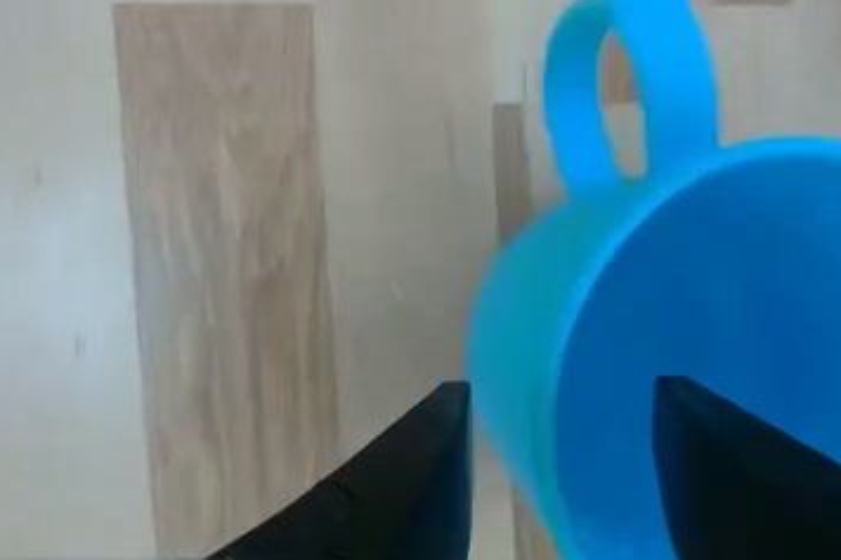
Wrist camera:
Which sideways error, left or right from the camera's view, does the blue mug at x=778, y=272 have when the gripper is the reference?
right
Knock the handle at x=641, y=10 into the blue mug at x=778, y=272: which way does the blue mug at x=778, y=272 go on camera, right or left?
right
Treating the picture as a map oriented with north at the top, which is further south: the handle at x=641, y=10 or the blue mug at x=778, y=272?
the blue mug
